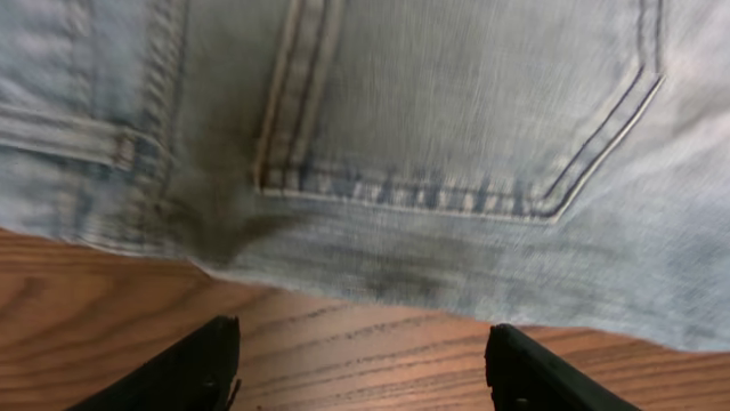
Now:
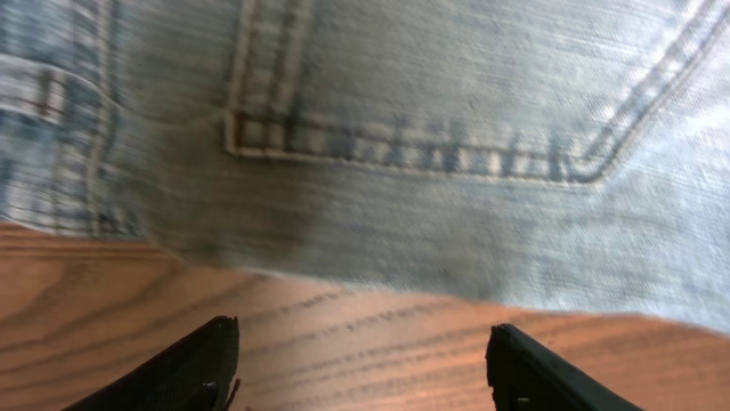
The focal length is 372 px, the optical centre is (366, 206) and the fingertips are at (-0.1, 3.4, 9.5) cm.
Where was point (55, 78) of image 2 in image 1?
[128, 137]
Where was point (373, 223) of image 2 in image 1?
[368, 249]
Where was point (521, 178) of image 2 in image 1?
[491, 214]
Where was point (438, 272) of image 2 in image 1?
[420, 290]
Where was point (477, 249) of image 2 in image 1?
[453, 271]
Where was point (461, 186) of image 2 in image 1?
[441, 220]
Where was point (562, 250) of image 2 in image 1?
[525, 273]
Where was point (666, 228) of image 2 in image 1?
[613, 257]
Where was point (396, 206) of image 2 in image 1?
[387, 235]
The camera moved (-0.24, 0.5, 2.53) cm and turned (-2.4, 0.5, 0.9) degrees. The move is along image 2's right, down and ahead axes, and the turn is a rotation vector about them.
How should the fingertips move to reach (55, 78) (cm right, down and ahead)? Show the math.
Match in image 1: (128, 137)
Lens distortion: small
With the camera's turn undone = (128, 137) rotated by (2.4, -0.5, -0.9) degrees = (120, 124)
Shift in x = 120 − 55 = 65 px
Pixels from centre = 120 − 366 = -246 px
Depth = (focal length × move right − pixels from centre × move ahead) / shift = (372 × (-0.24) − (-246) × 2.53) / 65 = (-89.28 − (-622.38)) / 65 = 533.1 / 65 = 8.2 cm
Right of the camera ≈ -7.0 cm
Down from the camera ≈ -2.9 cm
From the fingertips = (right, down, depth) − fingertips = (-7.0, -2.9, 8.2) − (-0.1, 3.4, 9.5) = (-6.9, -6.3, -1.3) cm
Between the fingers? no
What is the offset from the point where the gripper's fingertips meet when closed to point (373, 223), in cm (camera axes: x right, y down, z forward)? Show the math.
Match in image 1: (368, 249)
Lens distortion: small
With the camera's turn undone = (368, 249) rotated by (2.4, -0.5, -0.9) degrees = (365, 233)
Shift in y = 233 − 223 = 10 px
Pixels from centre = 233 − 206 = 27 px
Depth = (focal length × move down − pixels from centre × move ahead) / shift = (372 × 0.5 − 27 × 2.53) / 10 = (186 − 68.31) / 10 = 117.69 / 10 = 11.8 cm
Right of the camera = (x − centre x) × depth / focal length = (373 − 366) × 11.8 / 372 = 0.2 cm
Down from the camera = (y − centre y) × depth / focal length = (223 − 206) × 11.8 / 372 = 0.5 cm
From the fingertips = (right, down, depth) − fingertips = (0.2, 0.5, 11.8) − (-0.1, 3.4, 9.5) = (0.3, -2.9, 2.3) cm
Between the fingers? no
